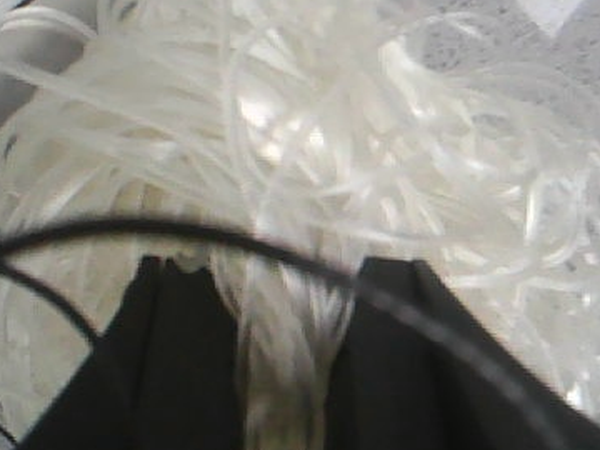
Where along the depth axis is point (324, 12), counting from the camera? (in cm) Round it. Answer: 14
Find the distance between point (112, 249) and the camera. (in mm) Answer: 129
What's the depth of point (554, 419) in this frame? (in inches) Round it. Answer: 3
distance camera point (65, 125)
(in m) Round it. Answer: 0.13
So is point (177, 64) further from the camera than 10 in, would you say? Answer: no
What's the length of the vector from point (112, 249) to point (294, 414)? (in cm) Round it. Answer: 4
